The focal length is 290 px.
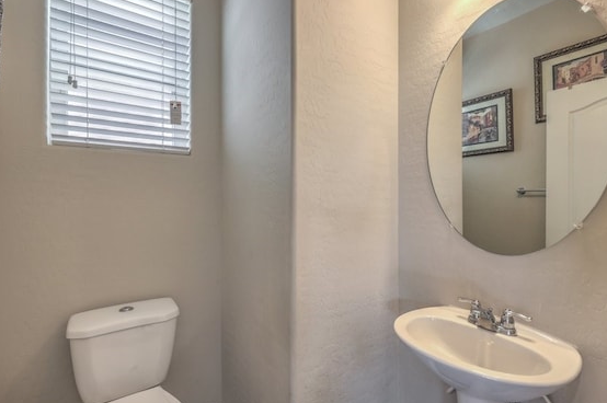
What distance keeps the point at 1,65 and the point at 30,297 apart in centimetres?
97

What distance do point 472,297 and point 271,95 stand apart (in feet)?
3.57

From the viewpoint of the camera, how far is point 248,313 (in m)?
1.36

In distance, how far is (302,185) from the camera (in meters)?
1.04

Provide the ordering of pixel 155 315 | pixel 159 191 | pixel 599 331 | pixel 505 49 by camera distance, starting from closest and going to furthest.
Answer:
pixel 599 331
pixel 505 49
pixel 155 315
pixel 159 191

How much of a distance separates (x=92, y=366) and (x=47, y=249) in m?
0.54

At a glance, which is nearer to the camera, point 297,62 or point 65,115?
point 297,62

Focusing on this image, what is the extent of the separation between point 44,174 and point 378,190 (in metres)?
1.46

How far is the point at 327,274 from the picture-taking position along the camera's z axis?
3.62ft

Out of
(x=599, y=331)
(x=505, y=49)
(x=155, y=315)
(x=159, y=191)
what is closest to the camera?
(x=599, y=331)

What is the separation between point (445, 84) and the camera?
1.18m

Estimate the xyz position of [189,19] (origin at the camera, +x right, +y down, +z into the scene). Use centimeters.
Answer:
(-63, -100, 160)

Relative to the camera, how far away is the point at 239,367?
56.6 inches

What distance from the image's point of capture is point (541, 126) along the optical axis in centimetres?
94

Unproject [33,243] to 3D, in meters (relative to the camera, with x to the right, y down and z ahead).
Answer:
(-1.16, 0.18, 1.24)

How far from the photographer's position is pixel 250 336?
1.33 meters

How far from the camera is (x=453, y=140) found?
1164 mm

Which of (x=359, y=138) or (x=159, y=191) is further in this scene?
(x=159, y=191)

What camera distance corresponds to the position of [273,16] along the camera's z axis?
1143 millimetres

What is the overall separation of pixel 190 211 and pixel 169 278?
1.20 feet

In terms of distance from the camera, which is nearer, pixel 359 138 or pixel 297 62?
pixel 297 62

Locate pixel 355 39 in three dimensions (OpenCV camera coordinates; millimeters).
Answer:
(211, -658, 1185)

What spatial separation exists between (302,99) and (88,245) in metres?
1.19
